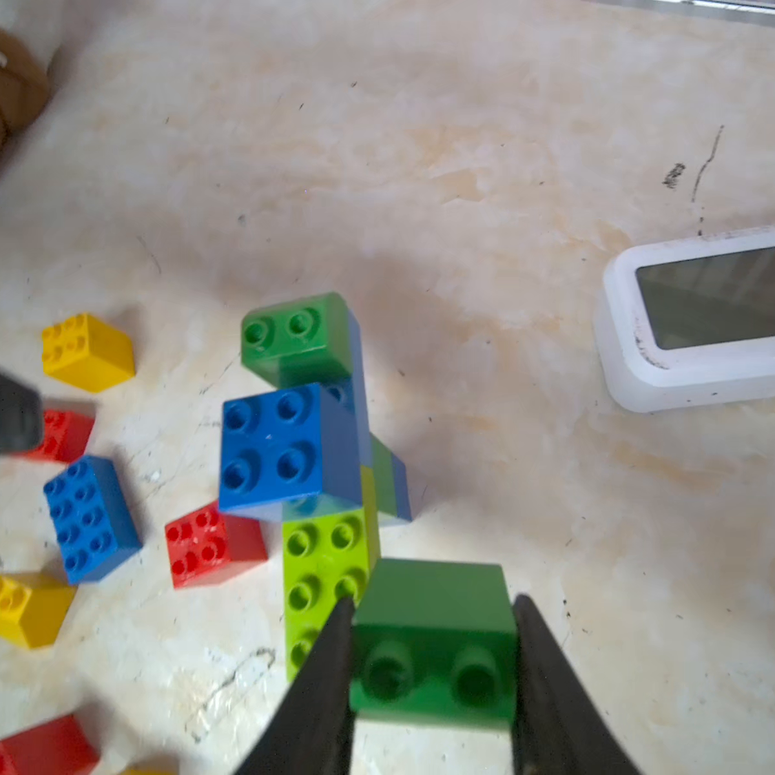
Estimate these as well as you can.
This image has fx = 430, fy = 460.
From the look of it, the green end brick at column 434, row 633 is 8.2 centimetres from the camera.
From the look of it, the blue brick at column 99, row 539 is 24.9 centimetres from the camera.
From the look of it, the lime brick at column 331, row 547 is 14.9 centimetres from the camera.
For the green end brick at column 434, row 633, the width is 3.1 centimetres.
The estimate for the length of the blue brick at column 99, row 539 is 6.7 centimetres.
